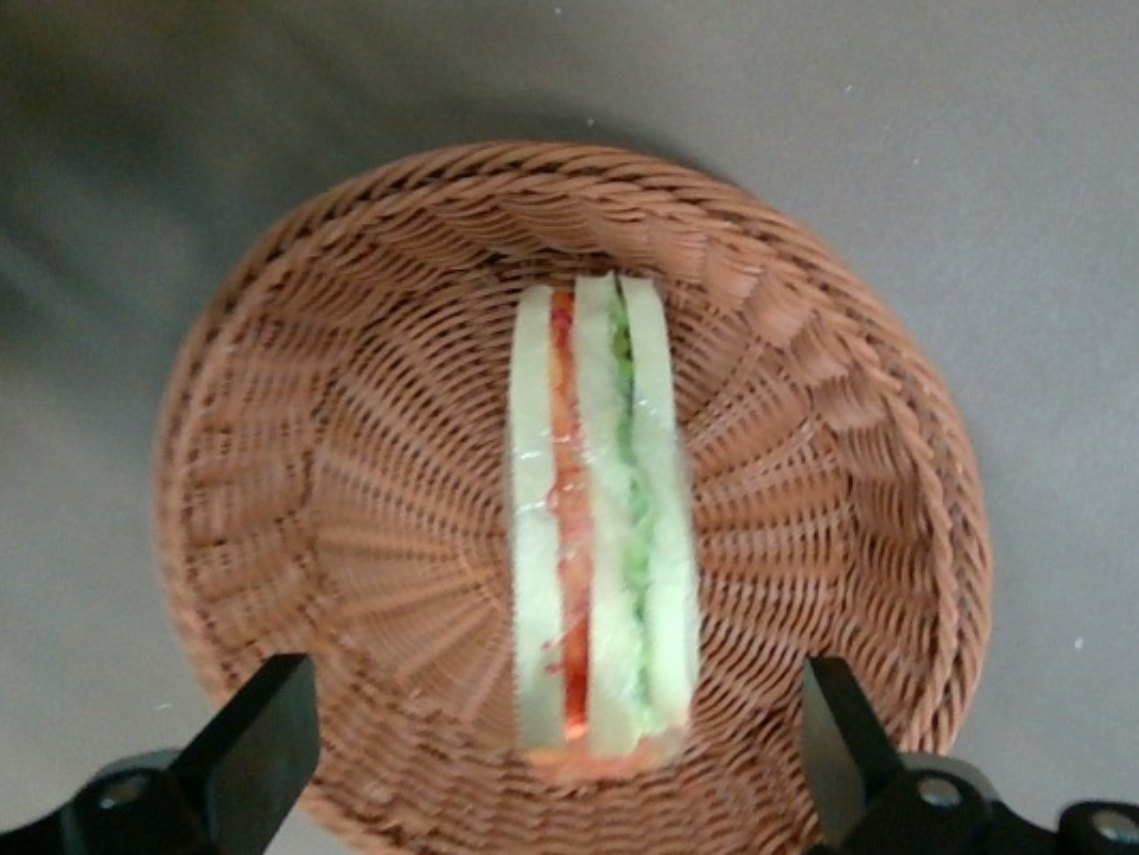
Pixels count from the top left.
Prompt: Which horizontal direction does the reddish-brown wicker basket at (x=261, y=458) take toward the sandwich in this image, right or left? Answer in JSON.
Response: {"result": "right"}

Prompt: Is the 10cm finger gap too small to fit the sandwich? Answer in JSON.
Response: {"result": false}

